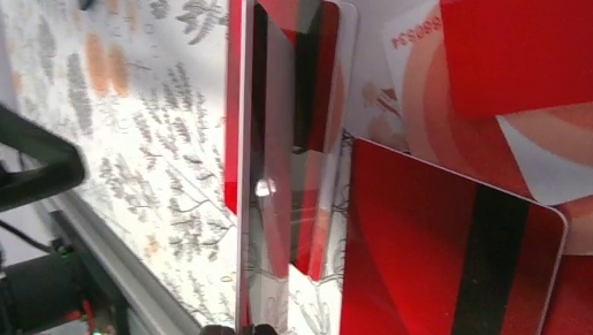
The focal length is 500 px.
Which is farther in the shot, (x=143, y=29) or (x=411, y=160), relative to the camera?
(x=143, y=29)

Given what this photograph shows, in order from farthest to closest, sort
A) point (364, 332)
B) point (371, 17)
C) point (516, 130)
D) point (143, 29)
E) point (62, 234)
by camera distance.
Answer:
point (62, 234) > point (143, 29) > point (364, 332) > point (371, 17) > point (516, 130)

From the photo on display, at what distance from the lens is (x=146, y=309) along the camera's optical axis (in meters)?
0.314

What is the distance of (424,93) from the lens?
0.368 feet

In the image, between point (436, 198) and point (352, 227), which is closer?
point (436, 198)

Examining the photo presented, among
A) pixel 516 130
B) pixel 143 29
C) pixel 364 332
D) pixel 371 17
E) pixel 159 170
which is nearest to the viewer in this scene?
pixel 516 130

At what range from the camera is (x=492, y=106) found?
100 millimetres

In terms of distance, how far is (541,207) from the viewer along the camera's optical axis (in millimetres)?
96

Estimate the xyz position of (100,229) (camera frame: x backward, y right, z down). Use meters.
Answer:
(-0.375, -0.155, 0.049)

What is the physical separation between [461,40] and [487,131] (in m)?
0.019

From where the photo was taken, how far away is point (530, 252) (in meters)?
0.099

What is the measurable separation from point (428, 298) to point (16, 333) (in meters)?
0.368

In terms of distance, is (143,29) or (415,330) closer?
(415,330)

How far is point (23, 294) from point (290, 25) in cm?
34.6

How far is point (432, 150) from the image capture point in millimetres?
113

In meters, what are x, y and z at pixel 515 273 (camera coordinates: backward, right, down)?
(-0.103, 0.043, 0.021)

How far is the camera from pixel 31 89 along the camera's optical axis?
0.487 metres

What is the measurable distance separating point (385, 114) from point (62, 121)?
0.357 meters

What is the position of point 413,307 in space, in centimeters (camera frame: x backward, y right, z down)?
(-12.7, 2.9, 3.5)

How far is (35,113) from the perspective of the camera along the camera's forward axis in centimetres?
50.0

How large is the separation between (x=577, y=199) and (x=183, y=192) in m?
0.172

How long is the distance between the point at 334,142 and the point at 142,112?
14.8 centimetres

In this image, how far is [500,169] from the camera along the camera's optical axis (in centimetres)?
10.1
